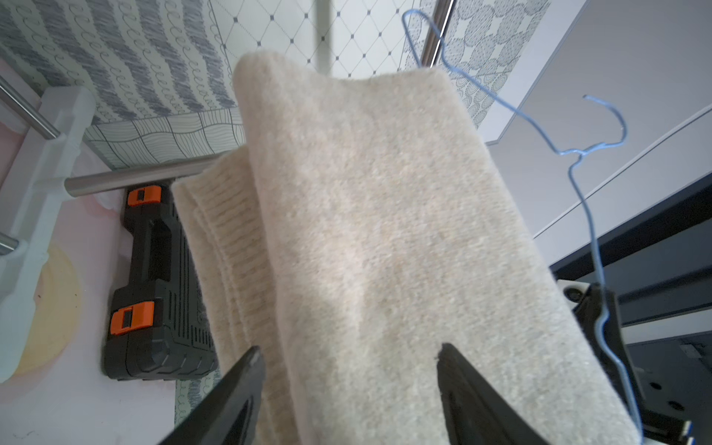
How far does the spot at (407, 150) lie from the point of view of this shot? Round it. Approximately 18 cm
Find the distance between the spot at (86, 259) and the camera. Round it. Approximately 38 cm
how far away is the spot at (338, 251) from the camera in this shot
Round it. Approximately 14 cm
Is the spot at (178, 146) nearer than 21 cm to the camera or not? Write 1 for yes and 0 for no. 0
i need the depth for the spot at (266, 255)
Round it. Approximately 15 cm
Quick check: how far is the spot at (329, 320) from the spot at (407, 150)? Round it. Approximately 12 cm
